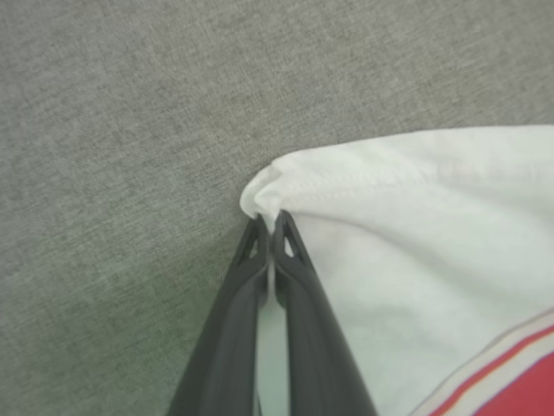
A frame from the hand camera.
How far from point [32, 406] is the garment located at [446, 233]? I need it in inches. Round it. approx. 6 inches
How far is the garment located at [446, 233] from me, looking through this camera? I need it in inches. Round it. approx. 4 inches
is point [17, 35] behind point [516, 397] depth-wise no
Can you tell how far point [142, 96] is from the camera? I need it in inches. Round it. approx. 3 inches
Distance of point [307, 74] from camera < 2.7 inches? no
